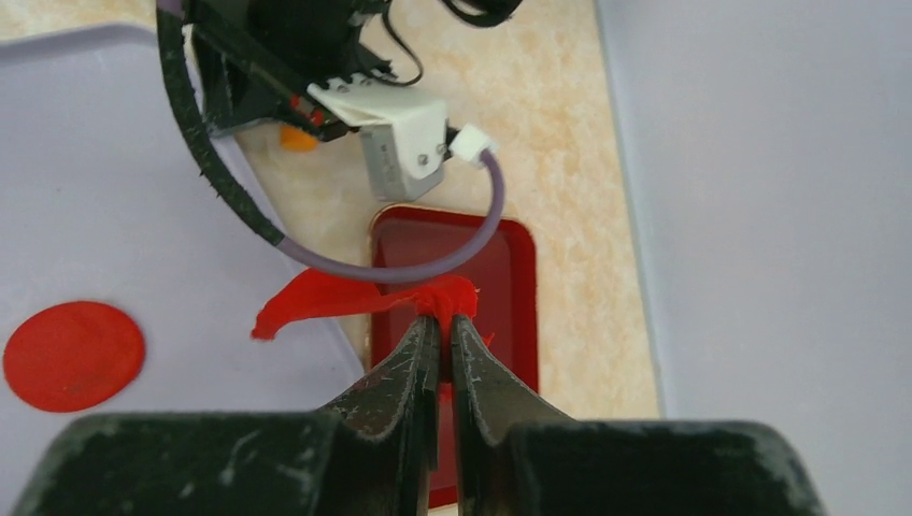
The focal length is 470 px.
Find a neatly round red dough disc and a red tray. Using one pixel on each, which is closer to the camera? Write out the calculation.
Neatly round red dough disc: at (74, 355), depth ≈ 26.8 cm
Red tray: at (416, 233), depth ≈ 39.8 cm
Comparison: 26.8 < 39.8
Answer: neatly round red dough disc
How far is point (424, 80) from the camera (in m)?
0.422
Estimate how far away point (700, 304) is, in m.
0.509
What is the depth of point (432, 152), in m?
0.243
